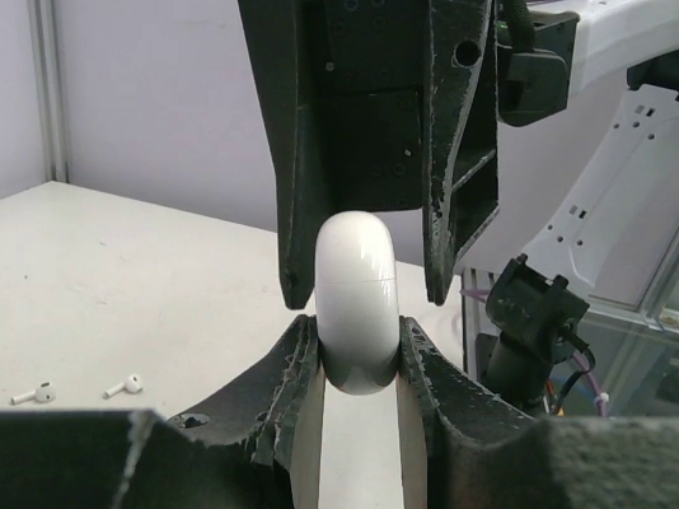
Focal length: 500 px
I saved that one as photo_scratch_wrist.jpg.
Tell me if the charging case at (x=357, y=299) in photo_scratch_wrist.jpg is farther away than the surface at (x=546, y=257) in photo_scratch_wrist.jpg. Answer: No
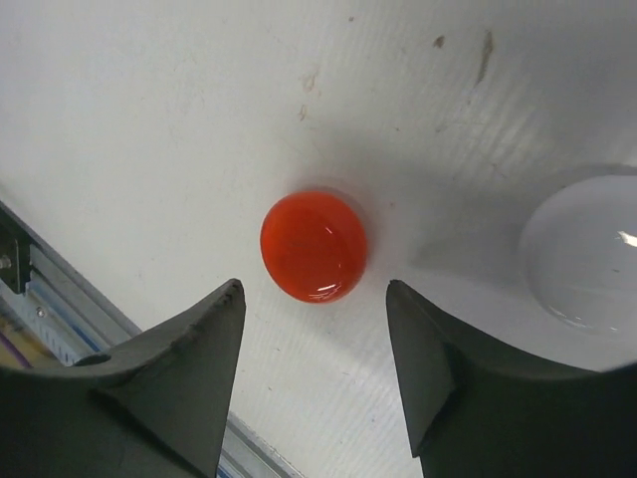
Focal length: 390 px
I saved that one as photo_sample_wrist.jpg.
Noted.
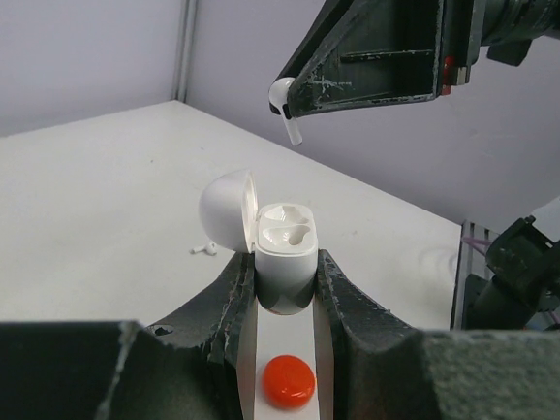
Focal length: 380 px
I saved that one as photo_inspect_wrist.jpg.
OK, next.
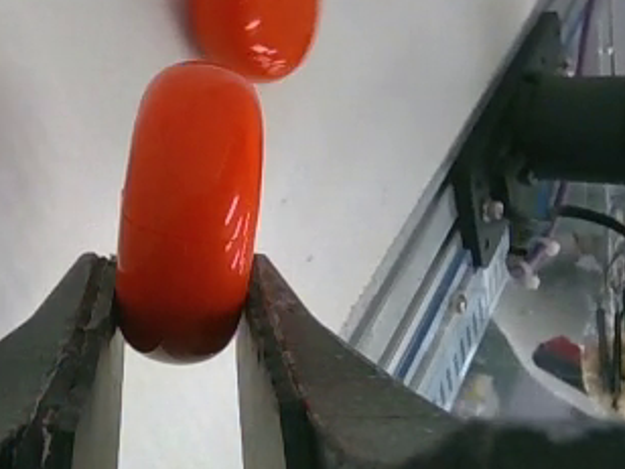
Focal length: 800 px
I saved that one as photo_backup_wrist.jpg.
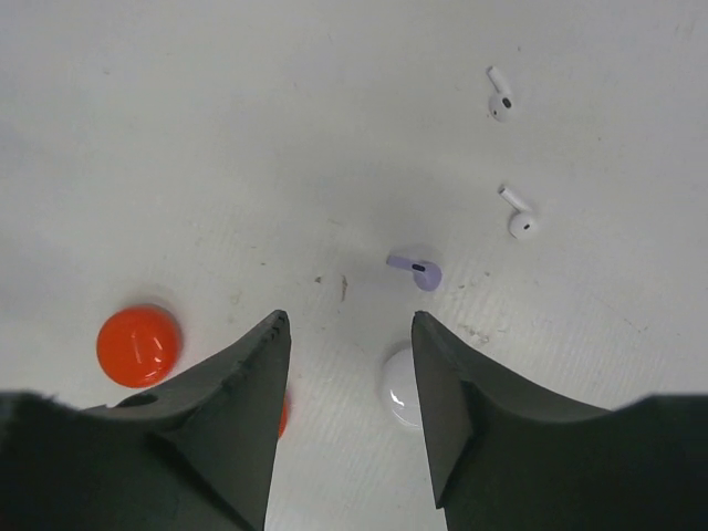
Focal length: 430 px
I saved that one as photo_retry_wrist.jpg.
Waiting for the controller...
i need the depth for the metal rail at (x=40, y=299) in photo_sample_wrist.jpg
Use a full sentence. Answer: From where the picture was taken, the metal rail at (x=40, y=299) in photo_sample_wrist.jpg is about 36.0 centimeters away.
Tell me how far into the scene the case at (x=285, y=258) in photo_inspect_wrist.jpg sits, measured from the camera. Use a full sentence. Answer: The depth of the case at (x=285, y=258) in photo_inspect_wrist.jpg is 11.3 centimeters.
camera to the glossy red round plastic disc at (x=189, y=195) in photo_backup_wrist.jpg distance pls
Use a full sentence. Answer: The depth of the glossy red round plastic disc at (x=189, y=195) in photo_backup_wrist.jpg is 11.0 centimeters.
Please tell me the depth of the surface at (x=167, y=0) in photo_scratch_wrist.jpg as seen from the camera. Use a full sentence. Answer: The z-distance from the camera to the surface at (x=167, y=0) in photo_scratch_wrist.jpg is 75.6 centimeters.
